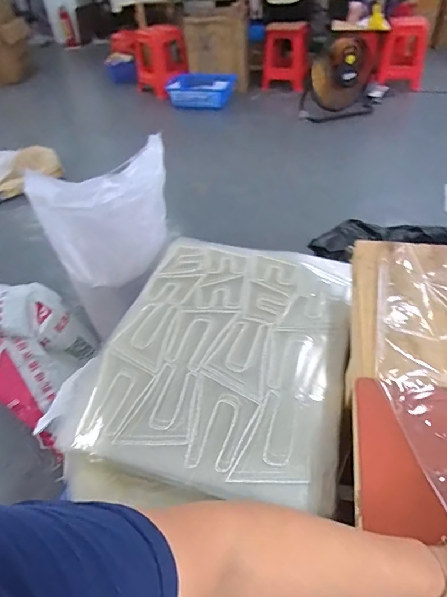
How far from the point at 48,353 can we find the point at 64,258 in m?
0.32

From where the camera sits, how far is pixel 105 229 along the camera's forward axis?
1.09 metres

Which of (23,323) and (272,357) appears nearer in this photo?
(272,357)

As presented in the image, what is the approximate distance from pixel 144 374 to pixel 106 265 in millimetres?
512

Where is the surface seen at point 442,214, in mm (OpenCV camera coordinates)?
(1160, -444, 2160)

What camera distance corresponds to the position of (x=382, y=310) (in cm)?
64.2

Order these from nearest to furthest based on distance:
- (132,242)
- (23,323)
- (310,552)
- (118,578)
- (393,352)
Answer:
(118,578) → (310,552) → (393,352) → (132,242) → (23,323)

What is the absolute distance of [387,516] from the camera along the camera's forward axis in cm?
42.2

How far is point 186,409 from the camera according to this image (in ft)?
2.26

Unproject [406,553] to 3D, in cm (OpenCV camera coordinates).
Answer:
(15.4, 21.4, 34.3)

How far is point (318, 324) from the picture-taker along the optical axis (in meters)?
0.79

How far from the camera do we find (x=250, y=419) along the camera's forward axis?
0.67 m

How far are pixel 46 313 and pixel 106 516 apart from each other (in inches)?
45.94

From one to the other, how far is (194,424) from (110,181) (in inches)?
25.64

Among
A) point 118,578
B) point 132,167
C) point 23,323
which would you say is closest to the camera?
point 118,578

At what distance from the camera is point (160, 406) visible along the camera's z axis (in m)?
0.70

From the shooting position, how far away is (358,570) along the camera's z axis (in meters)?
0.34

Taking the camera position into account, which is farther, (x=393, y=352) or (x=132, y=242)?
(x=132, y=242)

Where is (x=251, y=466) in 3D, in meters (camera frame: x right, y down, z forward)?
(0.043, 0.254, 0.617)

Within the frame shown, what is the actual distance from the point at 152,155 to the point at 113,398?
635 mm

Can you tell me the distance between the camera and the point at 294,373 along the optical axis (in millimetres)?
724

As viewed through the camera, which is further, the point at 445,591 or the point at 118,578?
the point at 445,591

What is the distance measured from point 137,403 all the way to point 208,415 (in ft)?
0.41
